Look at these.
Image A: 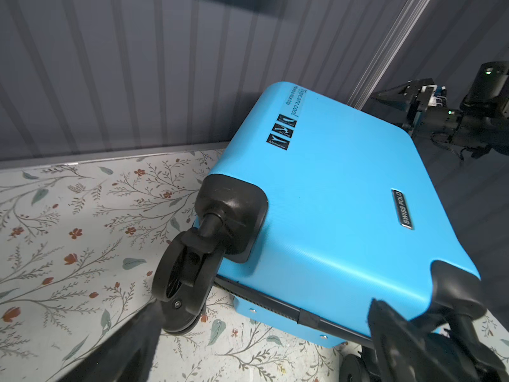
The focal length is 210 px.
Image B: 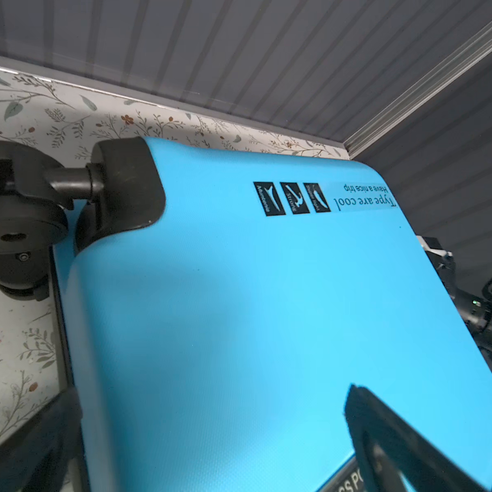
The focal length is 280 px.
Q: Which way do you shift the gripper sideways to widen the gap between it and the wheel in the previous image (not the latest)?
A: Left
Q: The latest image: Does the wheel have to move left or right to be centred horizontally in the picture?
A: Right
